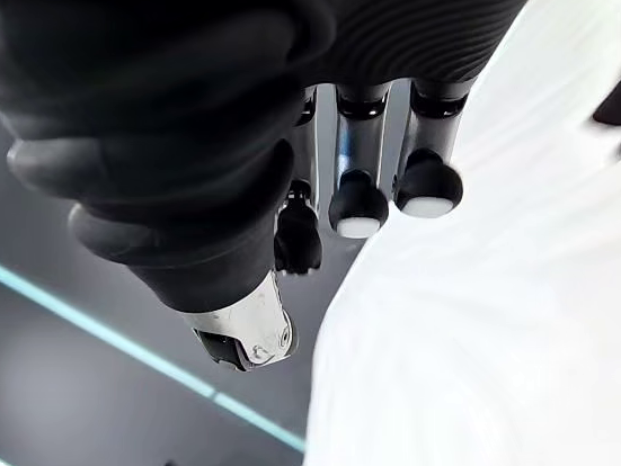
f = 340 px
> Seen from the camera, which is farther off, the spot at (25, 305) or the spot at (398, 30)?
The spot at (25, 305) is further away.
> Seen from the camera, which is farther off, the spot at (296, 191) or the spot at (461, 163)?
The spot at (461, 163) is further away.
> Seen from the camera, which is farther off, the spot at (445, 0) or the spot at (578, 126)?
The spot at (578, 126) is further away.
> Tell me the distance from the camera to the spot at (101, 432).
114 centimeters.
